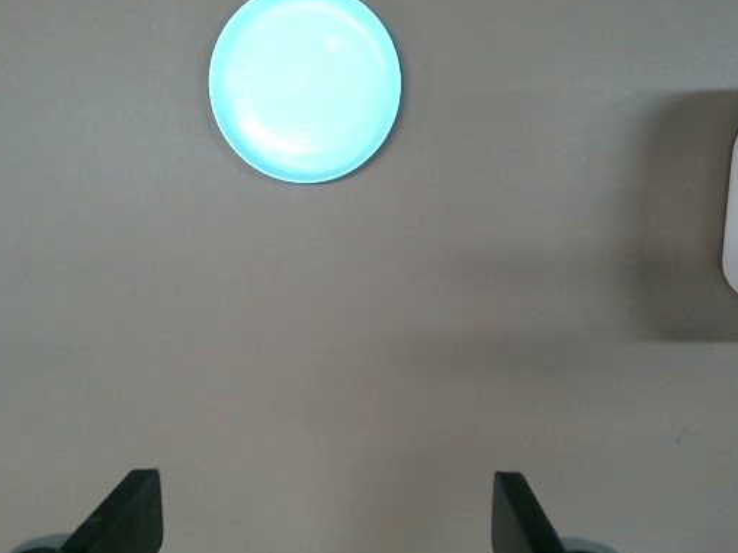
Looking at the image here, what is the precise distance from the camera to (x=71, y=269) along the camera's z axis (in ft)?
1.935

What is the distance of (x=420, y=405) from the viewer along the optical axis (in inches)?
24.06

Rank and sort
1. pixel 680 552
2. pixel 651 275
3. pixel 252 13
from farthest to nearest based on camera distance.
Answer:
pixel 680 552 > pixel 651 275 > pixel 252 13

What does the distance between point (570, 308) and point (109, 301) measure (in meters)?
0.489

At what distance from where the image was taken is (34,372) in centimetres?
60.6

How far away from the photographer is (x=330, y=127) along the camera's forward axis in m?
0.563

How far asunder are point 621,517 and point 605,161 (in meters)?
0.396

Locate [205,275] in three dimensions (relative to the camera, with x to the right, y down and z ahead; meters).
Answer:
(-0.172, -0.001, 0.590)

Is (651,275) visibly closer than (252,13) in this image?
No

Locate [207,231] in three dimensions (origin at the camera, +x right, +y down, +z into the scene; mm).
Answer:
(-168, -47, 584)

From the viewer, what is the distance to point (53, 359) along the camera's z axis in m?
0.604

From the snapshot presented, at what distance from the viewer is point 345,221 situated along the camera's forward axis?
58.2cm

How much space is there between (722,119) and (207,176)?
522 mm

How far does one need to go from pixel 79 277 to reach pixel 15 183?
11.5 centimetres

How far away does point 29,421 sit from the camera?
0.615 m

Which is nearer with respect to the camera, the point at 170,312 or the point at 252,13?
the point at 252,13

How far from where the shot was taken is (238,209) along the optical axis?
1.904 feet

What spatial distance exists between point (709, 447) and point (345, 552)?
42.4 centimetres

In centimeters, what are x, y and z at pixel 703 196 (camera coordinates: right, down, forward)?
(34.2, -8.1, 57.7)

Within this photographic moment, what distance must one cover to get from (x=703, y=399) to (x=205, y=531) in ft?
1.887

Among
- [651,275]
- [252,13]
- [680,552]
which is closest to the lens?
[252,13]

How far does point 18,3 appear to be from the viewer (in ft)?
1.811
